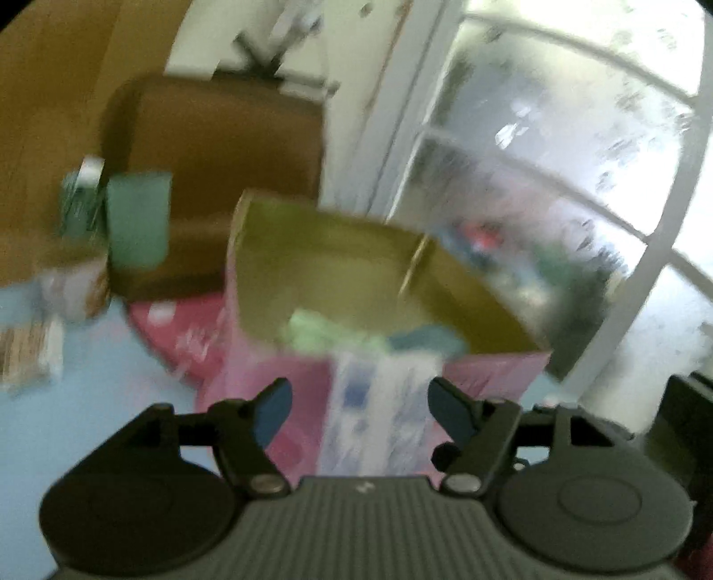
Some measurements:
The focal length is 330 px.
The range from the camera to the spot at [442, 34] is 46.8 centimetres.
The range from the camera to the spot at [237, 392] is 18.4 centimetres.
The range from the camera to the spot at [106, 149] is 26.6 centimetres.
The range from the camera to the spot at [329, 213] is 45.3 centimetres.
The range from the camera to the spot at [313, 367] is 18.6 centimetres.
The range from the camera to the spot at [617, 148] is 36.0 centimetres.
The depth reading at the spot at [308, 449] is 20.0 centimetres.
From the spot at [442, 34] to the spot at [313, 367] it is 65.0 centimetres.
